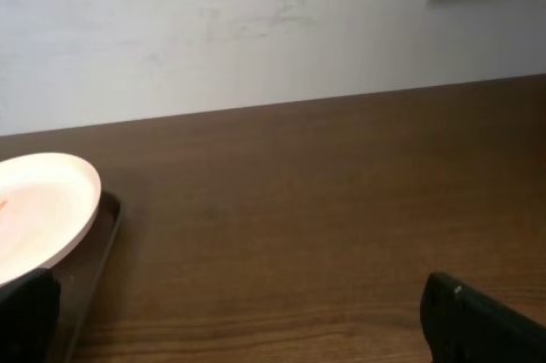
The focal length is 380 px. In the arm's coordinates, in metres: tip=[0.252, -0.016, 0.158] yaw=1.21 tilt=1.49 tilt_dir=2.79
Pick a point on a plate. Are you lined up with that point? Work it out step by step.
Plate: at (1, 226)
Where the gripper would land if lowered vertically: below the picture
Offset right in the picture ≈ -0.263 m
Offset up in the picture ≈ 0.238 m
Picture right, in the arm's axes = (cos(yaw), sin(yaw)) = (cos(1.21), sin(1.21)) = (0.353, 0.936)
Picture up, in the arm's axes = (-sin(yaw), cos(yaw)) = (-0.936, 0.353)
Move = offset right × picture right + offset up × picture up = -0.263 × (0.353, 0.936) + 0.238 × (-0.936, 0.353) = (-0.316, -0.162) m
New position = tip + move = (0.252, -0.016) + (-0.316, -0.162) = (-0.064, -0.178) m
Distance to move = √((-0.316)² + (-0.162)²) = 0.355 m
Lined up (within 0.02 m)? 0.355 ≥ 0.02, so no
